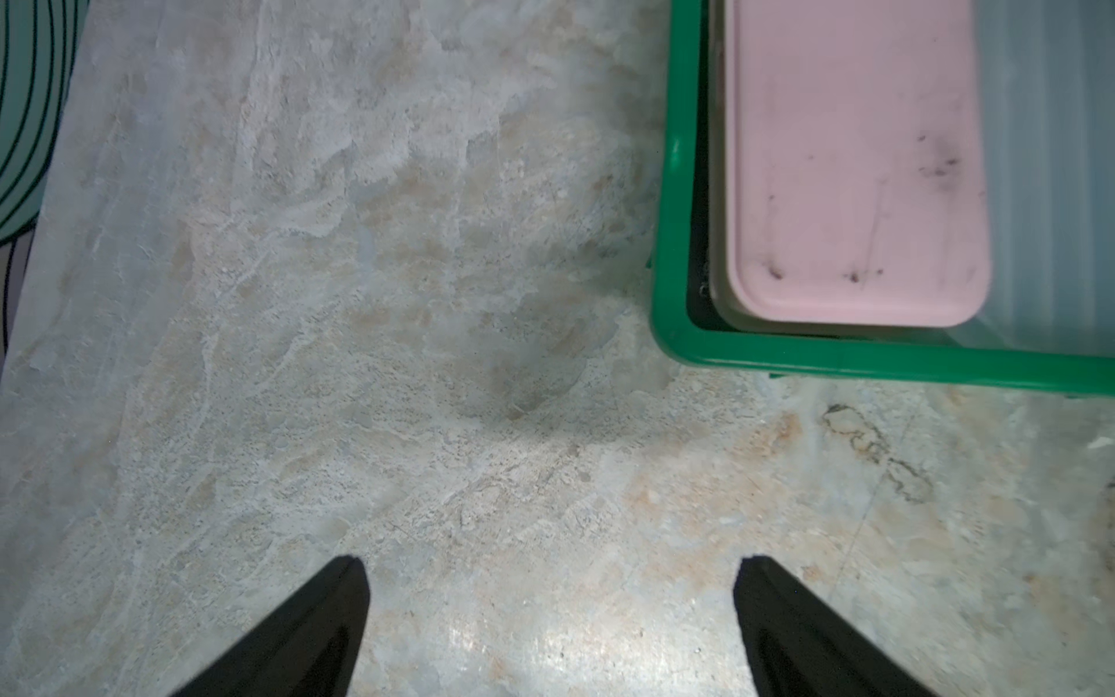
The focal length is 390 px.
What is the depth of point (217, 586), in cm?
20.2
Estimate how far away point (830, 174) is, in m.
0.148
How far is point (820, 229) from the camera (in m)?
0.146
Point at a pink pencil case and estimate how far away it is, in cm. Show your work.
Position in the image: (849, 236)
Opposite edges: (709, 163), (983, 163)
Apparent size = 983 − 709 = 274 px
Actual size ≈ 10.2 cm
Distance = focal length × actual size ÷ apparent size = 390 × 10.2 ÷ 274 = 14.5 cm
